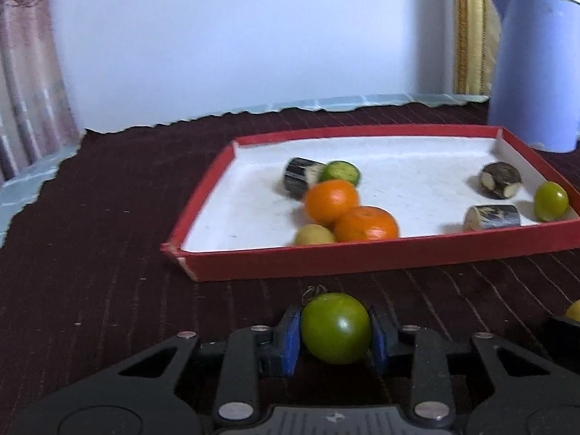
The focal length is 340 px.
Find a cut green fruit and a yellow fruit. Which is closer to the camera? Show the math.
Cut green fruit: pixel (340, 172), depth ≈ 27.7 cm
Yellow fruit: pixel (313, 235), depth ≈ 21.7 cm
Depths: 21.7 < 27.7
Answer: yellow fruit
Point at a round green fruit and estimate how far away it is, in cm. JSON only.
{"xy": [335, 328], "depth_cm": 12.9}
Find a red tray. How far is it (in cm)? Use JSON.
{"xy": [382, 254], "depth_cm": 20.9}
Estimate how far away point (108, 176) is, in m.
0.40
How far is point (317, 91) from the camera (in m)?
0.84
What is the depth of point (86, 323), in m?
0.19
